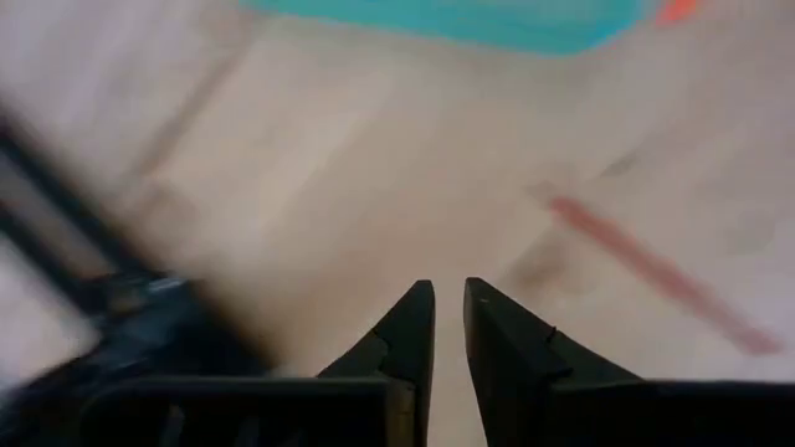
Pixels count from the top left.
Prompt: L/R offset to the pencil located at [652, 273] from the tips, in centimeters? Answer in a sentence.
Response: Lining my fingers up with the pencil located at [652, 273] takes a sideways move of 15.2 cm right.

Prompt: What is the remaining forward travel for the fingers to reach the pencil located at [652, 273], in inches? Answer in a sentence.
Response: In the gripper's forward direction, the gap from the tips to the pencil located at [652, 273] measures 5.4 in.

